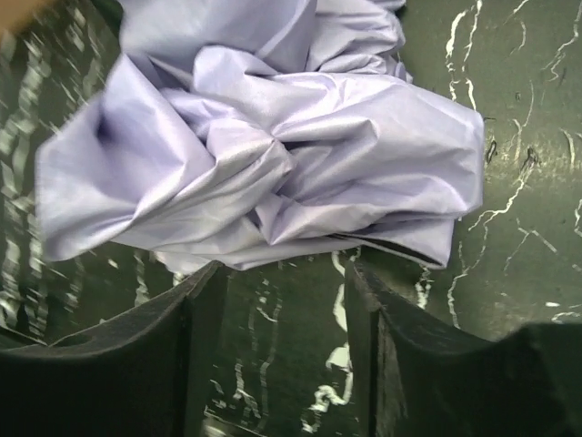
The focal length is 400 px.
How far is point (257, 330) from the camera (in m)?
0.294
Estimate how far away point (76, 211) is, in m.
0.137
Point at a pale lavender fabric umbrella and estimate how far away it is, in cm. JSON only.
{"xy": [258, 150], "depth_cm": 13.4}
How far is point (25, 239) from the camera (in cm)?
38.0
